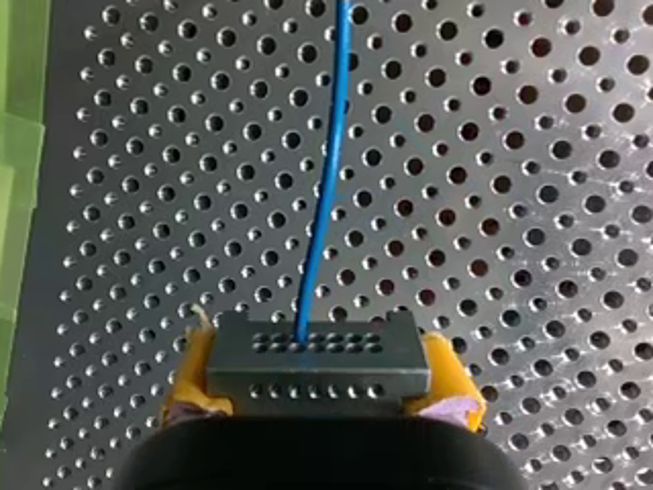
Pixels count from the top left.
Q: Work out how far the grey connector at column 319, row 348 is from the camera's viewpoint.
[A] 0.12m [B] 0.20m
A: [A] 0.12m
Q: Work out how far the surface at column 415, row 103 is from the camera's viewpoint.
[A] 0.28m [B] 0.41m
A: [A] 0.28m
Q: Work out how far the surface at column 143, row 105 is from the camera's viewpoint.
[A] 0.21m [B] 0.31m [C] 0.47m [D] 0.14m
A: [B] 0.31m
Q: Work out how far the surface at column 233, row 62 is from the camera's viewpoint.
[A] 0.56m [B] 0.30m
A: [B] 0.30m
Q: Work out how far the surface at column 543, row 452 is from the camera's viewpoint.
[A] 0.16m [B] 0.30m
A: [B] 0.30m
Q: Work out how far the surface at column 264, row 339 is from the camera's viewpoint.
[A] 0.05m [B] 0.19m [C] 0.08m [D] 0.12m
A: [D] 0.12m
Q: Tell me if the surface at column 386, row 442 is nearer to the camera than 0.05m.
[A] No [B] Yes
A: [A] No
